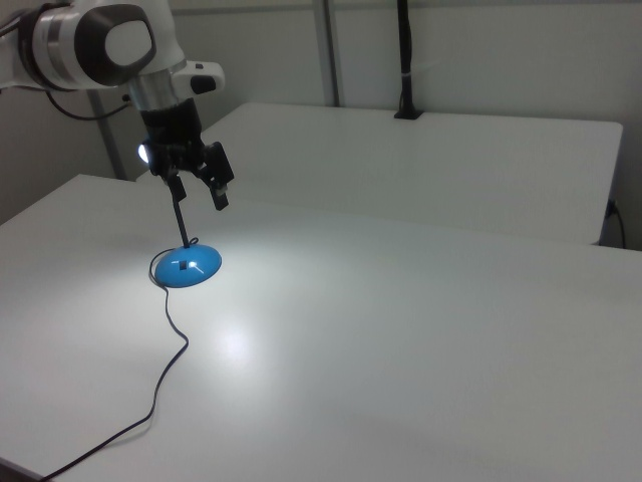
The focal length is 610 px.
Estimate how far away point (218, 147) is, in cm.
85.2
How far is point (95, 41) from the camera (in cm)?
68.4
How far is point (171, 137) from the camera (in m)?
0.838
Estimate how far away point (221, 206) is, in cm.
90.0
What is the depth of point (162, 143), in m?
0.846
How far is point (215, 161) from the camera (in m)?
0.849
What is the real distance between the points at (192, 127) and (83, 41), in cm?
19.8
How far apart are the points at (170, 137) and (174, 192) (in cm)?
12.8
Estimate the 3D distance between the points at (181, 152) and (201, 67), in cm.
12.4
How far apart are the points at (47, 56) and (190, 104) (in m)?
0.193
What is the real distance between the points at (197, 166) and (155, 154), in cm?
8.7
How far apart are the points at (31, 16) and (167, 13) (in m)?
0.159
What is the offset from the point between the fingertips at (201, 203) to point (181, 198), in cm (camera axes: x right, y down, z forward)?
-3.6, -0.9, 2.2
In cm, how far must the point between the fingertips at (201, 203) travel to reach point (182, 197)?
4.3
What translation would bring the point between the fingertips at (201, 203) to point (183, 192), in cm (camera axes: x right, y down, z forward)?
-3.3, -1.9, 2.4
